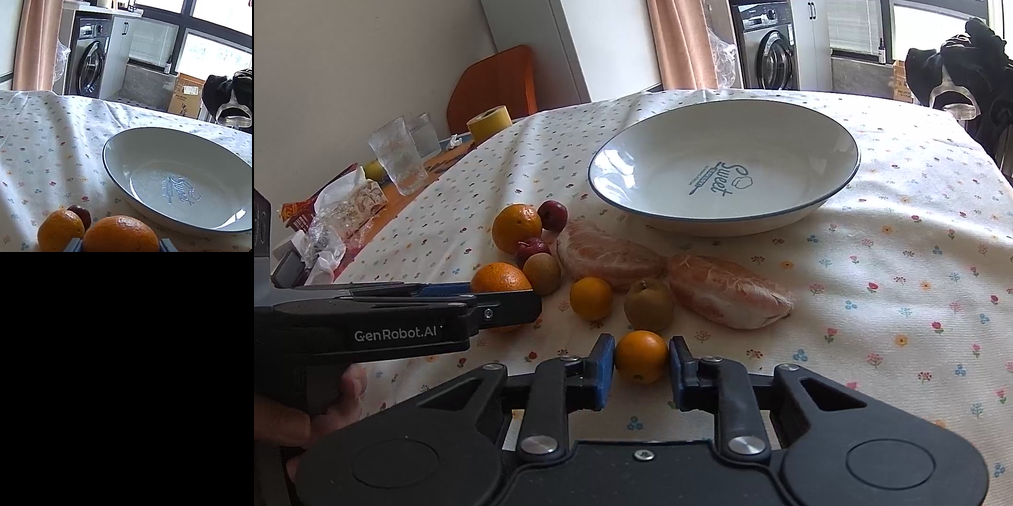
which farther the spot at pixel 128,27 vs the spot at pixel 126,241: The spot at pixel 128,27.
depth at the washing machine at 89,58: 1899 mm.
estimated depth of the spot at pixel 187,196: 322 mm.
